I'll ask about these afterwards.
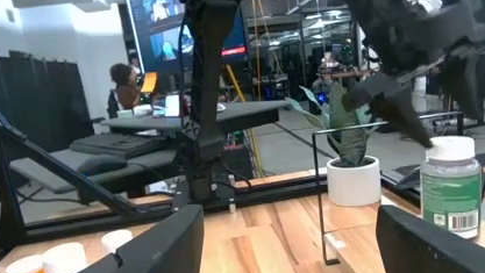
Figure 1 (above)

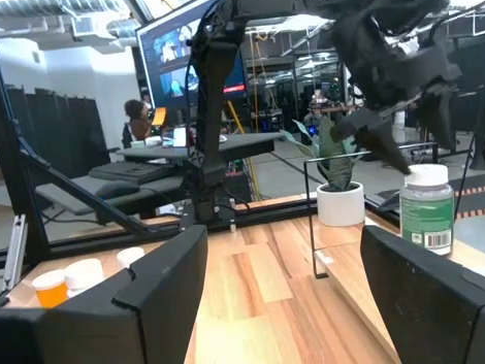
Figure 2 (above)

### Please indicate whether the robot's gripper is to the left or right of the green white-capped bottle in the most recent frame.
Left

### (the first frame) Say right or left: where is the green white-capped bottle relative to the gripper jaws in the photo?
Right

